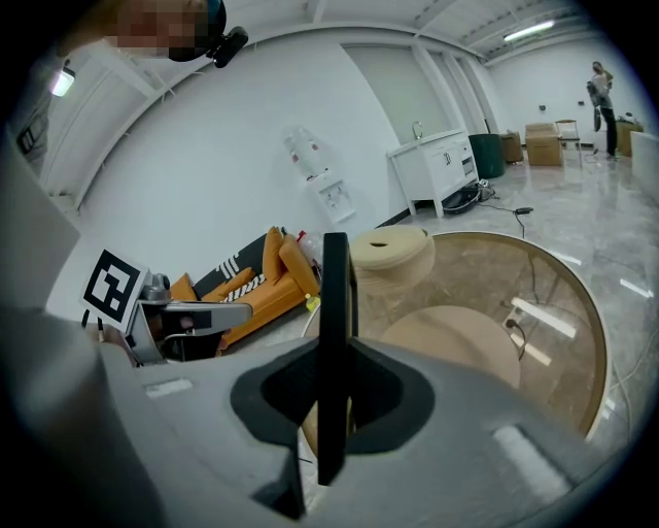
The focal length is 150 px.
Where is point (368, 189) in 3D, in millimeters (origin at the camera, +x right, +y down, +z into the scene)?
(382, -779, 1639)

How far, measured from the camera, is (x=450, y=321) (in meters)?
0.44

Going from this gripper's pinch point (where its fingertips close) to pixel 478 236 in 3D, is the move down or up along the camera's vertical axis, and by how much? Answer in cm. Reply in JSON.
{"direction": "up", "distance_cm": 11.6}

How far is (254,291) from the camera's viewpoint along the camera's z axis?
1.08 meters

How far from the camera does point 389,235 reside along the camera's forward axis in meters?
0.36

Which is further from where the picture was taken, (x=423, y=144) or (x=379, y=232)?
(x=423, y=144)

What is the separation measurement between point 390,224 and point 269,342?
1.81 meters

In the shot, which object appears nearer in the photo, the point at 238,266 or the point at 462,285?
the point at 462,285

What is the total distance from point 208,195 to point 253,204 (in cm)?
48.7

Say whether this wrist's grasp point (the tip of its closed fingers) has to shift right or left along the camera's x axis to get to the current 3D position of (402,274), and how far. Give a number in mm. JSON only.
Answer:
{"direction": "right", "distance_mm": 145}

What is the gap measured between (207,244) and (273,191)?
890 millimetres

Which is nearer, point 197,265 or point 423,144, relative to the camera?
point 423,144

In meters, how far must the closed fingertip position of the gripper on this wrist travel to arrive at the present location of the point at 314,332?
0.31

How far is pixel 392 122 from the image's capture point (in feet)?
4.95

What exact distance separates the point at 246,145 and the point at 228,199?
55.5 cm

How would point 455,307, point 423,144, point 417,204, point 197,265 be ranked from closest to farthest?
point 455,307, point 423,144, point 197,265, point 417,204

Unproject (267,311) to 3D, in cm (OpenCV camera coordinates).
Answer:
(-46.8, 37.3, 101.5)

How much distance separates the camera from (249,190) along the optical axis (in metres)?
1.34

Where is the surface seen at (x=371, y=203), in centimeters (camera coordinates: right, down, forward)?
(42.5, -63.0, 169.9)

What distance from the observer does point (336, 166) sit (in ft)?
4.83

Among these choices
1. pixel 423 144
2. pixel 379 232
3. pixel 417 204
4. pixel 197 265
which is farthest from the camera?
pixel 417 204

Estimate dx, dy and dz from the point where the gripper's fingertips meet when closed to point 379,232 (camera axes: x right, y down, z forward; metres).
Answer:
(0.130, -0.124, 0.301)

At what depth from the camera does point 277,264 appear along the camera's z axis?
3.333 feet

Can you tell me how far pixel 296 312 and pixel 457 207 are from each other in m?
1.85

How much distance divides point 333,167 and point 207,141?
4.324ft

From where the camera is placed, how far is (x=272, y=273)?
1.03 metres

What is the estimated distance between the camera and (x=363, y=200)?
1668mm
